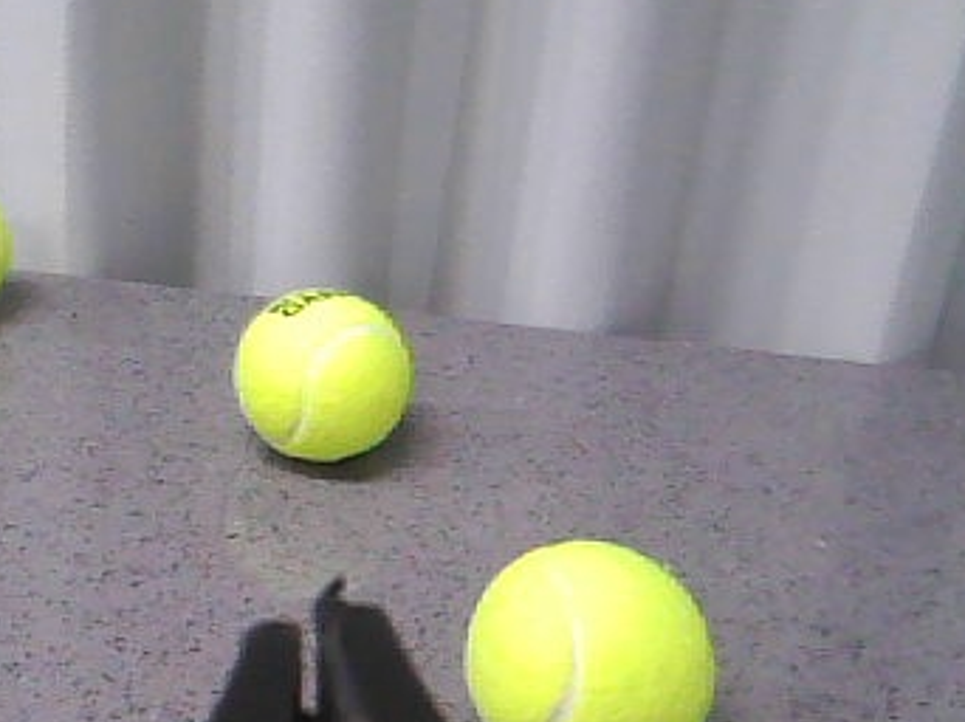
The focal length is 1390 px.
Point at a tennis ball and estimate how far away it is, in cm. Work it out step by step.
Pixel: (588, 638)
Endpoints: (466, 664), (712, 664)
Size in pixels = 712 - 466 = 246 px
True size ≈ 6.4 cm
Depth = focal length · true size / size in pixels = 1390 · 6.4 / 246 = 36.2 cm
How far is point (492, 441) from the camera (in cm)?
55.9
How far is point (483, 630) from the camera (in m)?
0.38
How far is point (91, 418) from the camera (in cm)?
55.3
